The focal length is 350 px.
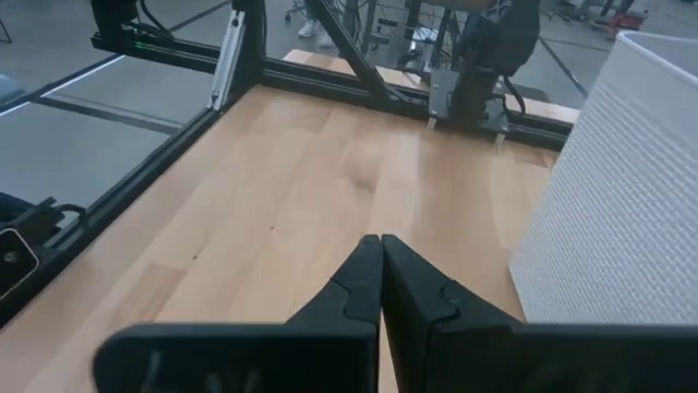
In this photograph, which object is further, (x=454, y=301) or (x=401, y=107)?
(x=401, y=107)

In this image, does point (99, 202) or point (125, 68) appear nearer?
point (99, 202)

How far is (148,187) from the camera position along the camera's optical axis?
379 mm

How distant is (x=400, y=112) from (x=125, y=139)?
179.6 cm

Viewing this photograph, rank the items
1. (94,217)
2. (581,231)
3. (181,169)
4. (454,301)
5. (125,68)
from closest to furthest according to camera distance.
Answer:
(454,301), (581,231), (94,217), (181,169), (125,68)

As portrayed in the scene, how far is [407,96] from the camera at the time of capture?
0.574 m

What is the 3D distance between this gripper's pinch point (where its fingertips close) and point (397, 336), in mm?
28

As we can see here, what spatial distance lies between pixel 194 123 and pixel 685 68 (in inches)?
19.63

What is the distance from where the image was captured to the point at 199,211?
356 mm

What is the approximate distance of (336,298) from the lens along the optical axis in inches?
2.60

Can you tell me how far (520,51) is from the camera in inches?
18.59

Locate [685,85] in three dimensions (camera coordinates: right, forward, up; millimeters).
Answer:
(167, 172, 55)

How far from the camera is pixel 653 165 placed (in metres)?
0.187

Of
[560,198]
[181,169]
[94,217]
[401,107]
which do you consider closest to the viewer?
[560,198]

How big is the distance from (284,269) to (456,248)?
177mm

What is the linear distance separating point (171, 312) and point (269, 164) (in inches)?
8.17

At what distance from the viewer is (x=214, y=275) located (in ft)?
0.991

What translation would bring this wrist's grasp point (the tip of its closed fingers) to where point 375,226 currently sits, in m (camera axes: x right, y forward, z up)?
(0.019, 0.263, -0.013)

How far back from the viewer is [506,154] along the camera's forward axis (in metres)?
0.521

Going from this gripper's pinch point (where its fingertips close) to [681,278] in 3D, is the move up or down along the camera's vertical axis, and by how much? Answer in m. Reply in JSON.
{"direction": "down", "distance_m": 0.021}

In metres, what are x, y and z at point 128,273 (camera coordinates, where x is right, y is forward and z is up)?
(-0.184, 0.292, -0.065)

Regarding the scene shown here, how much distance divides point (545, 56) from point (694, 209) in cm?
427.0

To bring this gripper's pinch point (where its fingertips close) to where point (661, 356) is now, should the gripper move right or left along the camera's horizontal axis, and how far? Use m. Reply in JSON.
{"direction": "right", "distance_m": 0.020}

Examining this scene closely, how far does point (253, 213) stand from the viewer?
36.3cm

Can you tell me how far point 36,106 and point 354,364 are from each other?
267.5 centimetres

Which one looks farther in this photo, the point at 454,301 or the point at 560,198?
the point at 560,198

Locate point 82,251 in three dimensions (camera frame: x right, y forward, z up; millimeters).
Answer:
(-235, 308, -49)
